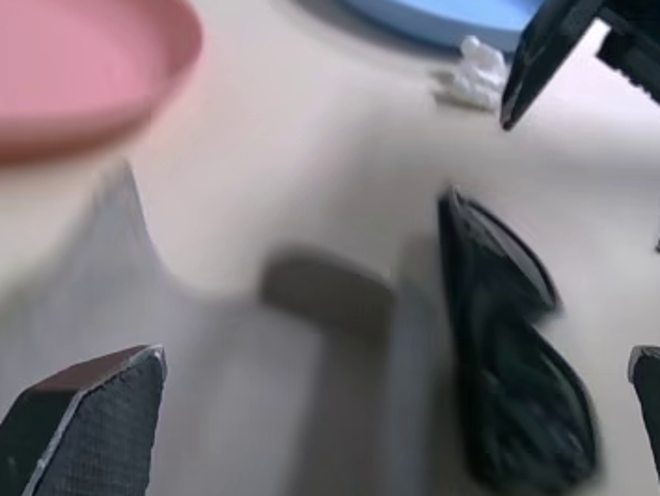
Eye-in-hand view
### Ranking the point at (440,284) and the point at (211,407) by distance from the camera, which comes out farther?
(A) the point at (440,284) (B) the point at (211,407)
A

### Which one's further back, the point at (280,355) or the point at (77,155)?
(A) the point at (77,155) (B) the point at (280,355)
A

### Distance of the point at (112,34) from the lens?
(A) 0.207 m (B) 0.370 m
B

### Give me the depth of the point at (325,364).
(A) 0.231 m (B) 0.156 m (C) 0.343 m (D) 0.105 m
A

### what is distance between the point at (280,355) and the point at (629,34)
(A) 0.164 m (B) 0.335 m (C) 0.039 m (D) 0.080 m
A

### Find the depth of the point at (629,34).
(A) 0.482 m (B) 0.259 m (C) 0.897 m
B

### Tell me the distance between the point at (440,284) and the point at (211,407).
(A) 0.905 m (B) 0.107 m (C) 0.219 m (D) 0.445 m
B

